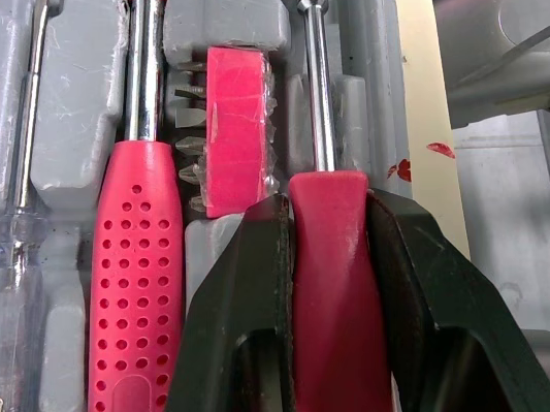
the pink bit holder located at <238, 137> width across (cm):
1.5
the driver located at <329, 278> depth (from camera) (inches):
3.2
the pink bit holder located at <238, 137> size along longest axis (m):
0.045
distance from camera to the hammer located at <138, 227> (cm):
9.8
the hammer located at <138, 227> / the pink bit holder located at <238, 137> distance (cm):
3.4
